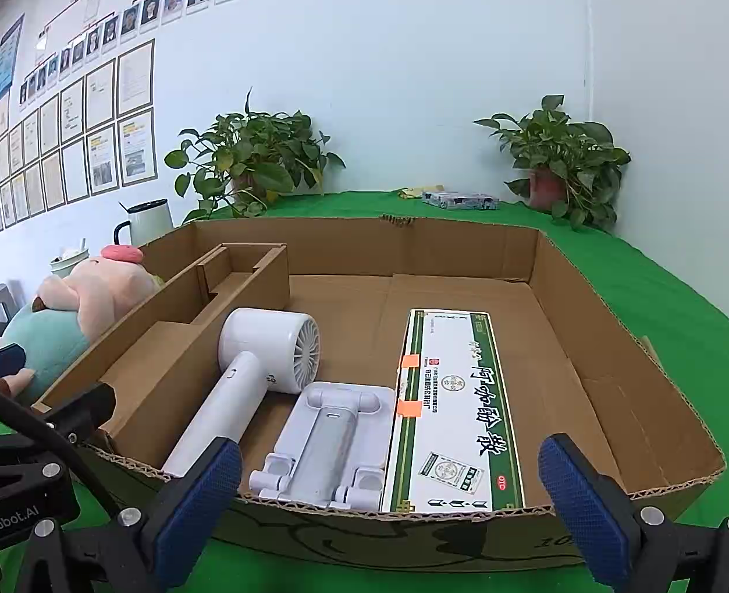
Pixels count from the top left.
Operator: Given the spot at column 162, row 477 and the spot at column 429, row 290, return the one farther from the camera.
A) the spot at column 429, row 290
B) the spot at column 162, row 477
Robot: A
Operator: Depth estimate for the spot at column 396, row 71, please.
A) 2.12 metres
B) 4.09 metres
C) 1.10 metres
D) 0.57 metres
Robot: C
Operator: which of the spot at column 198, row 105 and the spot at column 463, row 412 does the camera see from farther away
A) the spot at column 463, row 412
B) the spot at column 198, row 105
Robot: B
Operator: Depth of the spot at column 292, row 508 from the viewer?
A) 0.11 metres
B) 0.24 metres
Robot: A
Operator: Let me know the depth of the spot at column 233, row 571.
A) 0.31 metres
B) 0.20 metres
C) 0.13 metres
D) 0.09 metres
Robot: C
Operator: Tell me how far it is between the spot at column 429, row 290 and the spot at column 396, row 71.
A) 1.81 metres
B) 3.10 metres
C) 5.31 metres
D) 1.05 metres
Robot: D
